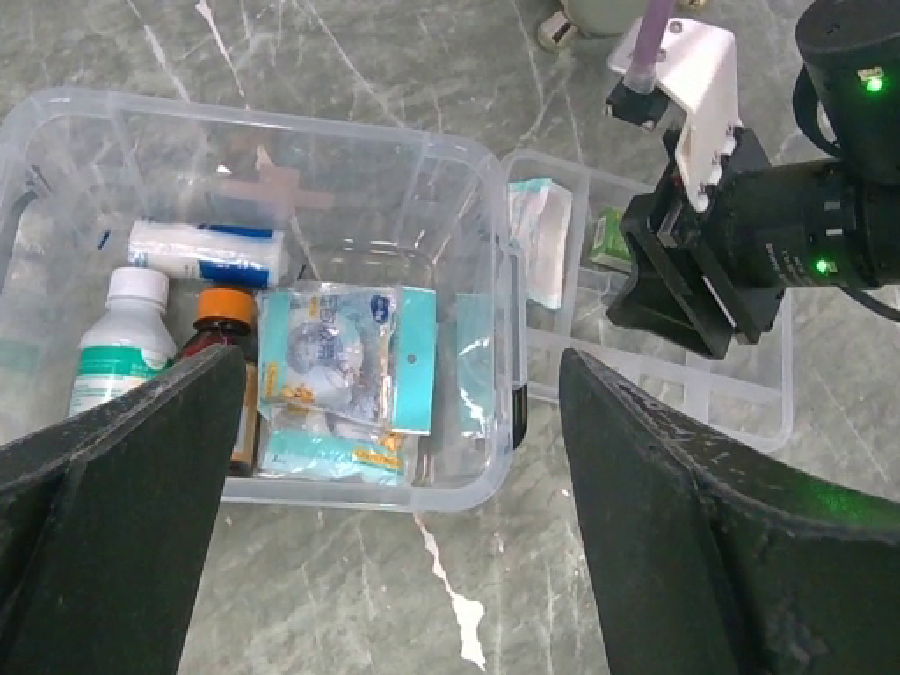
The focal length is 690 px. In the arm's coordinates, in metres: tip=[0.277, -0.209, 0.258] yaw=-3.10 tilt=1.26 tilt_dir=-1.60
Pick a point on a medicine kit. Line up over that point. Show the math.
Medicine kit: pixel (399, 347)
Going straight down, the gripper lands at: (344, 478)
Offset right in the picture ≈ 0.025 m
Offset up in the picture ≈ 0.066 m
Picture right, in the arm's axes = (cos(yaw), sin(yaw)) = (cos(-3.10), sin(-3.10)) = (-0.999, -0.042)
Picture up, in the arm's axes = (-sin(yaw), cos(yaw)) = (0.042, -0.999)
Move = offset right · picture right + offset up · picture up = 0.025 · (-0.999, -0.042) + 0.066 · (0.042, -0.999) = (-0.022, -0.067) m
Target = tip + move = (0.277, -0.209) + (-0.022, -0.067) = (0.255, -0.276) m
Length of the move = √((-0.022)² + (-0.067)²) = 0.071 m
Lined up already (within 0.02 m)? 0.071 ≥ 0.02, so no
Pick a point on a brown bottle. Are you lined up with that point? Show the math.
Brown bottle: pixel (227, 312)
Going straight down, the gripper lands at: (344, 478)
Offset right in the picture ≈ -0.065 m
Offset up in the picture ≈ 0.080 m
Picture right, in the arm's axes = (cos(yaw), sin(yaw)) = (cos(-3.10), sin(-3.10)) = (-0.999, -0.042)
Picture up, in the arm's axes = (-sin(yaw), cos(yaw)) = (0.042, -0.999)
Move = offset right · picture right + offset up · picture up = -0.065 · (-0.999, -0.042) + 0.080 · (0.042, -0.999) = (0.068, -0.077) m
Target = tip + move = (0.277, -0.209) + (0.068, -0.077) = (0.345, -0.286) m
Length of the move = √(0.068² + (-0.077)²) = 0.103 m
Lined up (within 0.02 m)? 0.103 ≥ 0.02, so no
